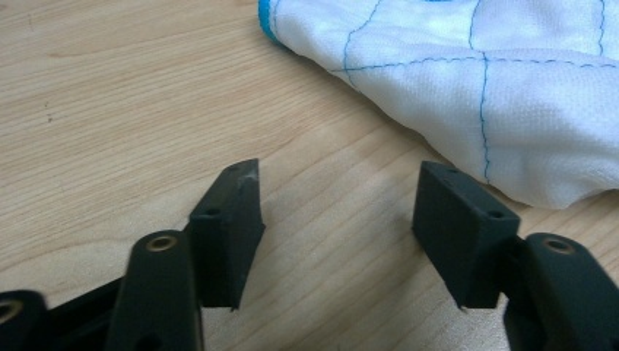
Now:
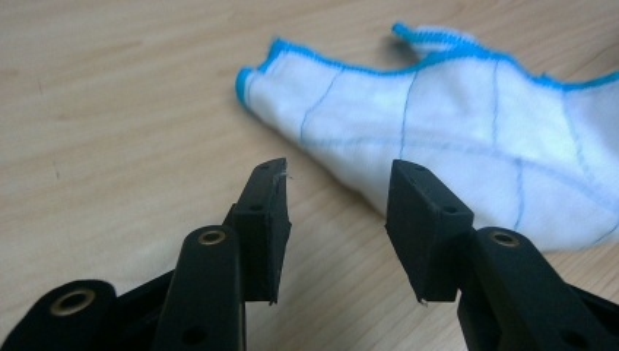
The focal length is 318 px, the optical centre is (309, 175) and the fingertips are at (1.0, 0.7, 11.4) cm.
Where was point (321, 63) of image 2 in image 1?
out of view
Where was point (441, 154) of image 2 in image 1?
[546, 69]
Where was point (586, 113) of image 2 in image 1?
out of view
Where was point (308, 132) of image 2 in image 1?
[354, 55]
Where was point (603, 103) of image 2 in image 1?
out of view
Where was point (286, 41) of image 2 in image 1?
out of view
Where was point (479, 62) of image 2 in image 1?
out of view
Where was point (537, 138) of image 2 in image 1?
out of view
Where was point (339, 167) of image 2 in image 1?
[397, 98]
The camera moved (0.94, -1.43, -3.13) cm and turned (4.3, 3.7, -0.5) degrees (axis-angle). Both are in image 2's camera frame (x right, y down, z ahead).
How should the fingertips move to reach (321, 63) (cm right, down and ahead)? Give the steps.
Same point in image 1: out of view, so can't triangulate
Depth ≈ 20.2 cm
Right of the camera = (x - centre x) * depth / focal length = (321 - 309) * 20.2 / 318 = 0.8 cm
Down from the camera = (y - centre y) * depth / focal length = (63 - 175) * 20.2 / 318 = -7.1 cm
From the fingertips = (right, down, depth) - fingertips = (0.8, -7.1, 20.2) - (1.0, 0.7, 11.4) = (-0.2, -7.8, 8.8) cm
Between the fingers? no
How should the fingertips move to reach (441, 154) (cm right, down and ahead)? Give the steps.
Same point in image 1: (546, 69)
Lens distortion: small
Corrected for the turn = (546, 69) rotated by (-4.3, -3.7, 0.5) degrees = (512, 101)
Shift in x = 512 - 441 = 71 px
Pixels from centre = 512 - 309 = 203 px
Depth = (focal length * move right - pixels from centre * move ahead) / shift = (318 * 0.94 - 203 * (-3.13)) / 71 = (298.92 - (-635.39)) / 71 = 934.31 / 71 = 13.2 cm
Right of the camera = (x - centre x) * depth / focal length = (441 - 309) * 13.2 / 318 = 5.5 cm
Down from the camera = (y - centre y) * depth / focal length = (154 - 175) * 13.2 / 318 = -0.9 cm
From the fingertips = (right, down, depth) - fingertips = (5.5, -0.9, 13.2) - (1.0, 0.7, 11.4) = (4.5, -1.6, 1.8) cm
Between the fingers? no
